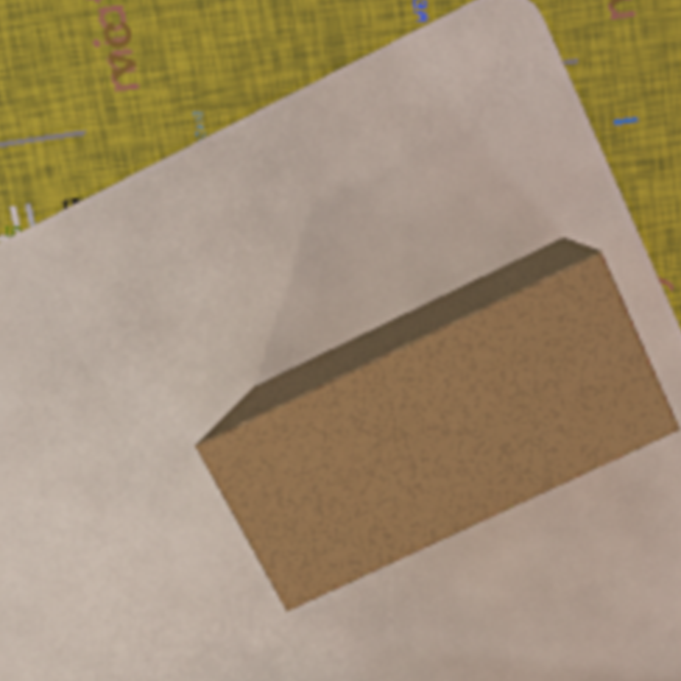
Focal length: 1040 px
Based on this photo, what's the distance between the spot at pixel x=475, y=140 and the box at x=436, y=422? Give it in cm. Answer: 11.8
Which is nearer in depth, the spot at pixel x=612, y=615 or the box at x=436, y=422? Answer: box at x=436, y=422
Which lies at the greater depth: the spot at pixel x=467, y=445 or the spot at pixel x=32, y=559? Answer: spot at pixel x=32, y=559
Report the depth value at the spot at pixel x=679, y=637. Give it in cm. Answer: 36.7
